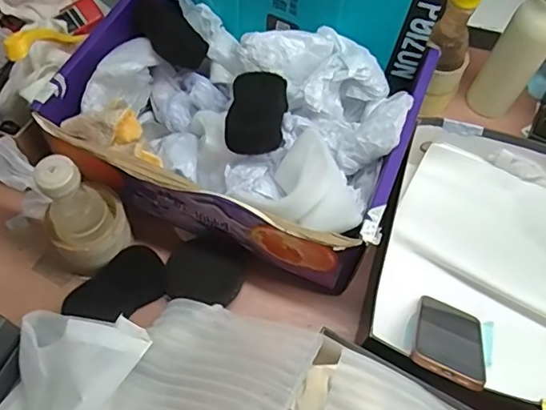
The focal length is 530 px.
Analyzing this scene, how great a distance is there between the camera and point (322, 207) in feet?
1.890

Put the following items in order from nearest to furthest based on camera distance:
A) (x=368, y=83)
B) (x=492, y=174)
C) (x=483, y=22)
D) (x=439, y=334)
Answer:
1. (x=439, y=334)
2. (x=368, y=83)
3. (x=492, y=174)
4. (x=483, y=22)

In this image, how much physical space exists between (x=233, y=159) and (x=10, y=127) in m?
0.290

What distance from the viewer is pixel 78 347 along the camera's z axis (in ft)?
1.644

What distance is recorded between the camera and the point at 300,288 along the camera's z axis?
0.672m

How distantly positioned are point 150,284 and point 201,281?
6.0cm

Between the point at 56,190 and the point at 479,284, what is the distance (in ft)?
1.691

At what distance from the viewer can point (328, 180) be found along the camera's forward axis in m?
0.577

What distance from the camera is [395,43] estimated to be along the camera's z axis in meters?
0.672

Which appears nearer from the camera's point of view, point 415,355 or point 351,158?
point 415,355

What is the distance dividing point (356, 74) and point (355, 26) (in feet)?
0.242

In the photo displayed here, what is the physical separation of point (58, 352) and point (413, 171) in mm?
489

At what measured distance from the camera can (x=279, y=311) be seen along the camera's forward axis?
65.3cm

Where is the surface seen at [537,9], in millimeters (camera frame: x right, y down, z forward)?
(329, -244, 663)

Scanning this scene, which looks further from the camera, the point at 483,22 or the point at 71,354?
the point at 483,22

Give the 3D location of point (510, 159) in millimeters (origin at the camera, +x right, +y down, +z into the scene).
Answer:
(306, -58, 686)

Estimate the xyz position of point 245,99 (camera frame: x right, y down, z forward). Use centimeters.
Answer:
(-3.1, -11.7, 59.1)

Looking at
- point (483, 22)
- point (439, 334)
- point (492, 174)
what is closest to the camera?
point (439, 334)

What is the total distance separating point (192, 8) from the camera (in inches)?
27.17

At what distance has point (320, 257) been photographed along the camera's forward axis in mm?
585

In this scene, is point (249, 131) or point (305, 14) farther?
point (305, 14)

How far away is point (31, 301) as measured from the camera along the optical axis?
641mm

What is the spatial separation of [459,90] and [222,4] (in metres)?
0.372
